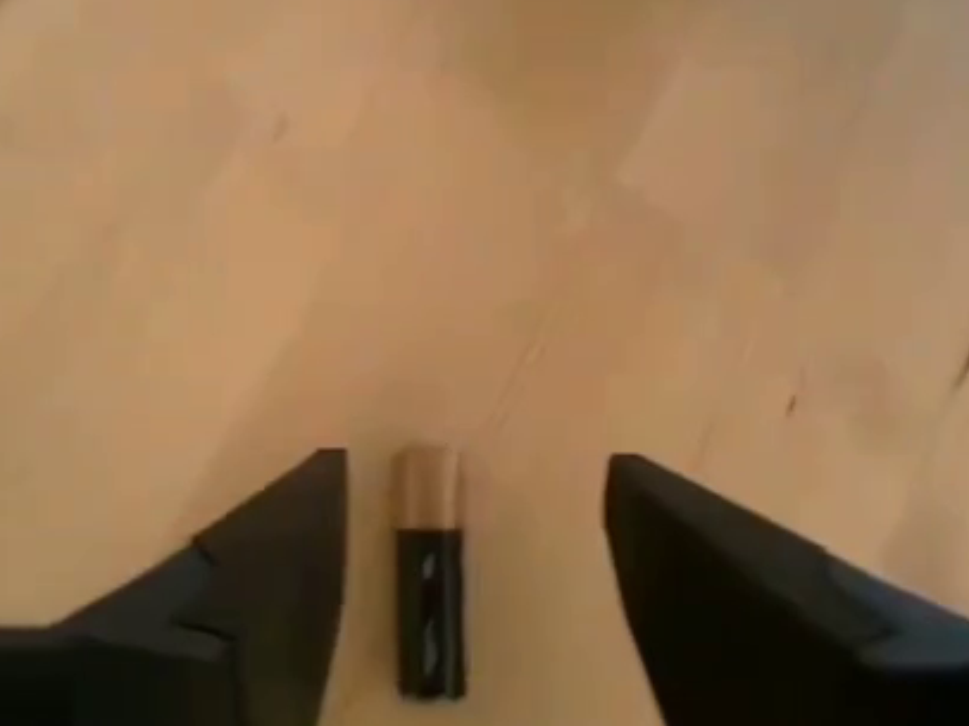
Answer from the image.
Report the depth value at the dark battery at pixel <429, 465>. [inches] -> I'd estimate 6.2 inches.
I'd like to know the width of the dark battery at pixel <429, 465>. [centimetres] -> Something like 1.3 centimetres.
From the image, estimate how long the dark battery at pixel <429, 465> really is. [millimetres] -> My estimate is 48 millimetres.
